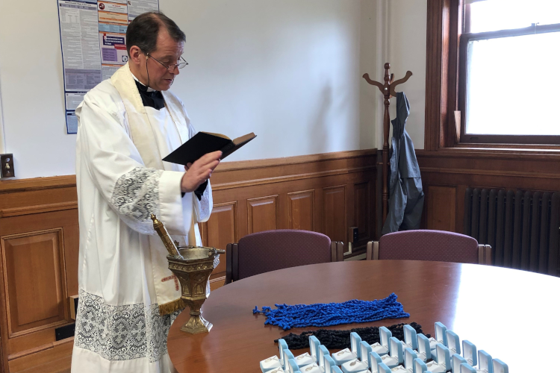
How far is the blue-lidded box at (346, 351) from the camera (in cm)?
115.1
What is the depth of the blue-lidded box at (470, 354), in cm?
109.2
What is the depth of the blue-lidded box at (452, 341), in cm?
114.5
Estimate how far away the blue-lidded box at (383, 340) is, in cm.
117.7
